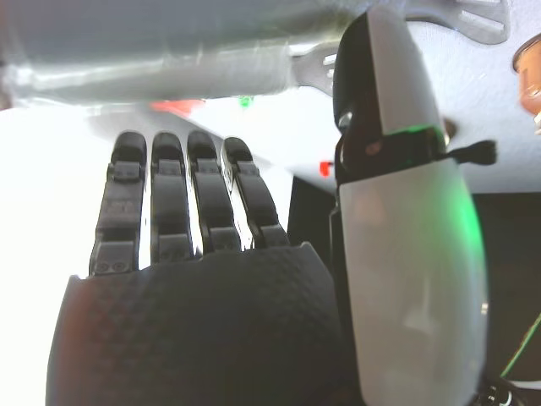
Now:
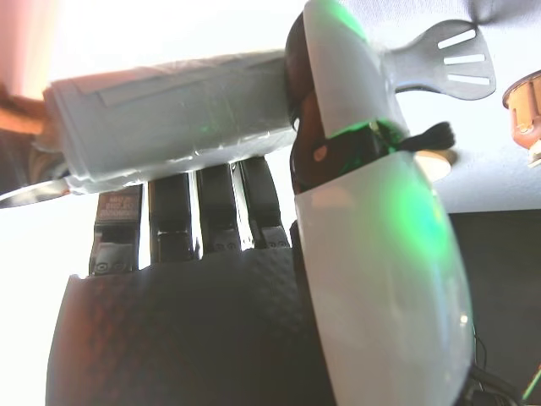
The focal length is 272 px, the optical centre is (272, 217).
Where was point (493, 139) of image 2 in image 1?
[495, 109]
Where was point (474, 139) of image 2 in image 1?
[476, 108]
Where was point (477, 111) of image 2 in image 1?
[483, 74]
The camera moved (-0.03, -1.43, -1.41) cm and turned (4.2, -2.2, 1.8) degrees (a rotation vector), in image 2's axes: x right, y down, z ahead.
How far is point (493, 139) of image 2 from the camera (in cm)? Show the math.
Match in image 1: (495, 109)
Lens distortion: too large to triangulate
Estimated depth ≈ 26.9 cm
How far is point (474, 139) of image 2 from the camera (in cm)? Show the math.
Match in image 1: (476, 108)
Lens distortion: too large to triangulate
Estimated depth ≈ 27.3 cm
